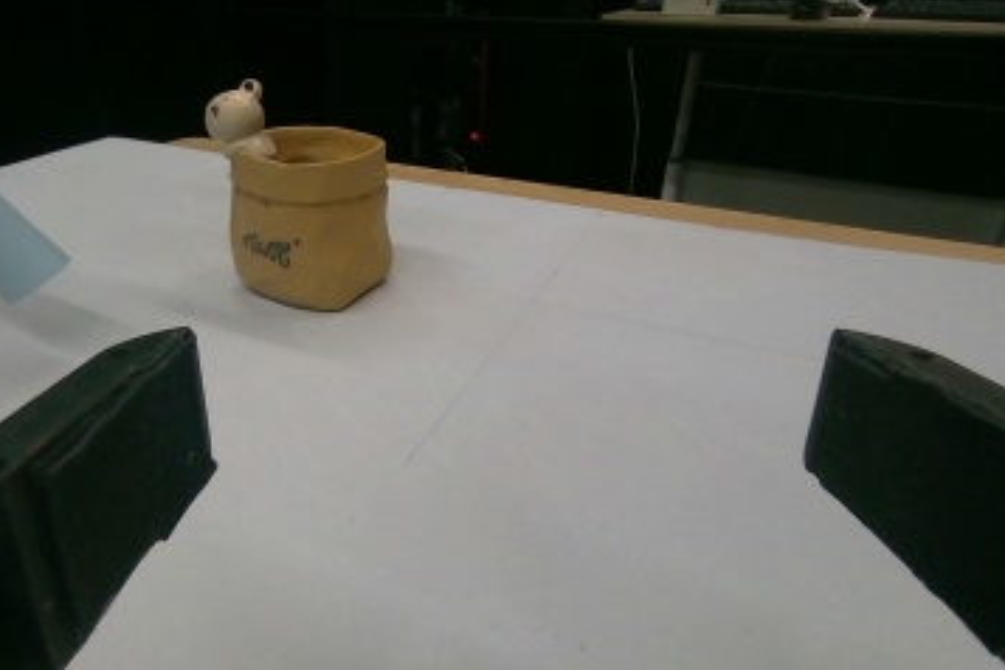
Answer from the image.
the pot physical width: 77 mm
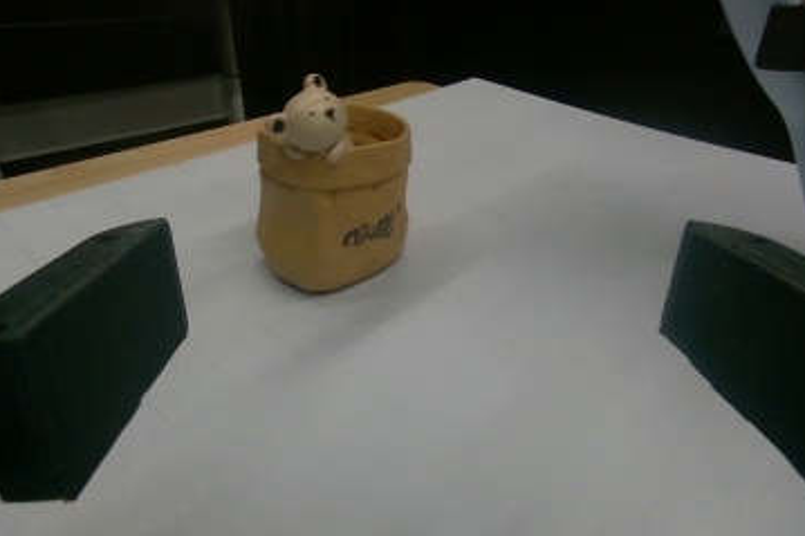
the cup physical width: 74 mm
